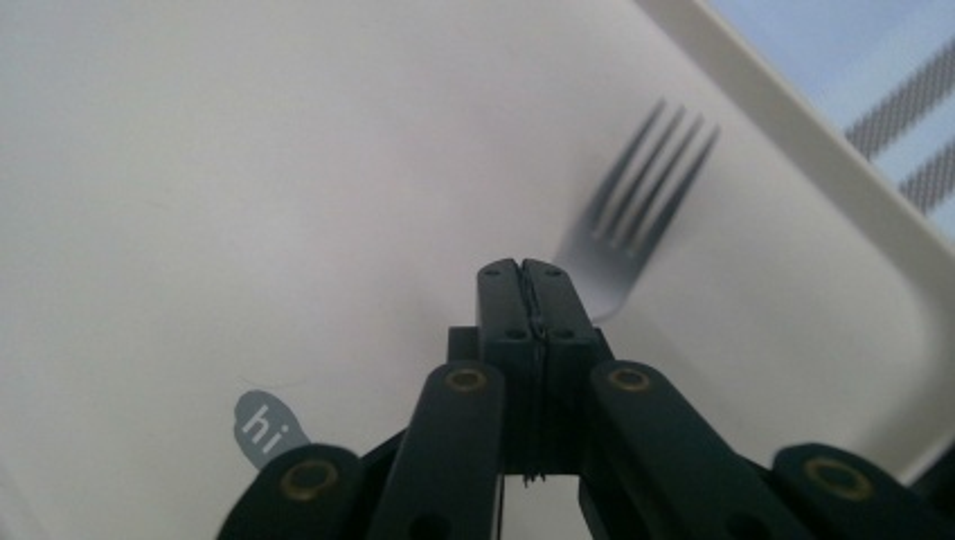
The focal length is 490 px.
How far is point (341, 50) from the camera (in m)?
0.163
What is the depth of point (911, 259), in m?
0.137
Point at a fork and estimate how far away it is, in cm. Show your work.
Position in the image: (611, 241)
Edge pixels: (599, 190), (662, 228)
Size in the image = sqrt((662 - 599)^2 + (228 - 190)^2) = 74 px
Actual size: about 2.2 cm
Depth = focal length * actual size / size in the image = 490 * 2.2 / 74 = 14.6 cm
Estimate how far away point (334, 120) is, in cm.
15.9
